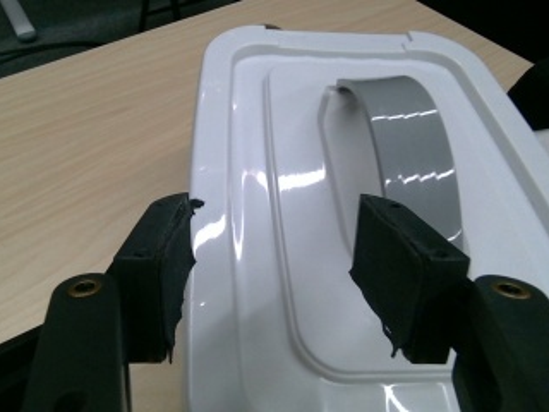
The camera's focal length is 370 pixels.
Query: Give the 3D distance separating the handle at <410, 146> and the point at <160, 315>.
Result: 11.2 cm
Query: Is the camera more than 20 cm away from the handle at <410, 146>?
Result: no
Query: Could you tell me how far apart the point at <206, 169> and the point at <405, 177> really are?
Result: 8.0 cm
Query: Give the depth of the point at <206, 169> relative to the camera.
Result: 15.9 cm
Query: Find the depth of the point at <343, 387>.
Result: 12.6 cm
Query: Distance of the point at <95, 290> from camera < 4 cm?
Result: no
